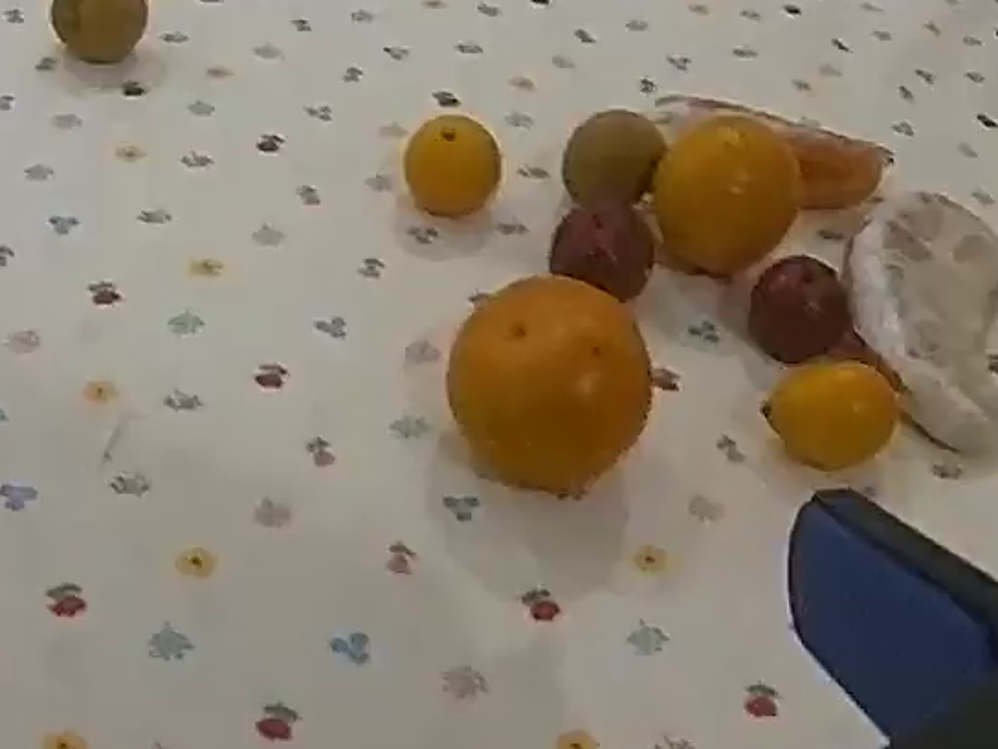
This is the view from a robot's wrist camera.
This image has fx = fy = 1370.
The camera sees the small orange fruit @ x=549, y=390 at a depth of 10.1in.
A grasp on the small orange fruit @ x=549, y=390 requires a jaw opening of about 1.6in.
